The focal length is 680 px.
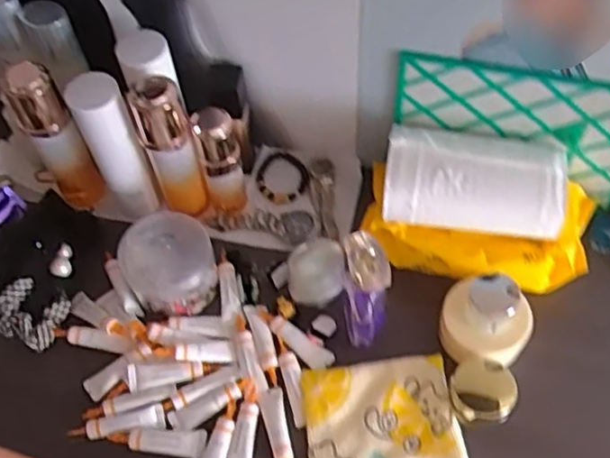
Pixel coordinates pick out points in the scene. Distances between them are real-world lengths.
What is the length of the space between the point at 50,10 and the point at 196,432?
41.6 centimetres

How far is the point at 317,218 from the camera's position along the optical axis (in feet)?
2.323

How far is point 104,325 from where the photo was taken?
63.5cm

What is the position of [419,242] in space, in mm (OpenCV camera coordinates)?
(107, 13, 633)

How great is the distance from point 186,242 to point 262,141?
16.2 cm

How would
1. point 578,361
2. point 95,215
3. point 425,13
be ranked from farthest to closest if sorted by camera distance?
point 95,215, point 578,361, point 425,13

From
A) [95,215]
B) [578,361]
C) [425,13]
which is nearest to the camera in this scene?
[425,13]

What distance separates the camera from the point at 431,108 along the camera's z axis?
0.634 m

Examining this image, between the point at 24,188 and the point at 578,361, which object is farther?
the point at 24,188

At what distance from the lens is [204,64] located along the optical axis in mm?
673

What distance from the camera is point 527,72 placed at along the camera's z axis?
1.879 ft

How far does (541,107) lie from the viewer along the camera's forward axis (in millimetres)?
598

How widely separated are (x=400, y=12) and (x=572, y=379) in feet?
1.178

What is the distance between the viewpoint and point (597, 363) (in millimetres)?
621

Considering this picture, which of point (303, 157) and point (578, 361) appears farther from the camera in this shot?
point (303, 157)

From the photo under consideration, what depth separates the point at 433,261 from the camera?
0.635m

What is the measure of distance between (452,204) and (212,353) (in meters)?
0.257

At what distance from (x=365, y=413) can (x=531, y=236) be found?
0.216 m

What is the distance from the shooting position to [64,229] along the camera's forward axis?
694mm

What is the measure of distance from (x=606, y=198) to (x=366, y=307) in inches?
10.96

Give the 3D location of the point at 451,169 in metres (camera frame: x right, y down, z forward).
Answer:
(0.129, -0.052, 0.602)

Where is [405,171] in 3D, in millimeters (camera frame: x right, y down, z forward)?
(89, -49, 606)

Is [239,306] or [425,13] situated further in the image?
[239,306]
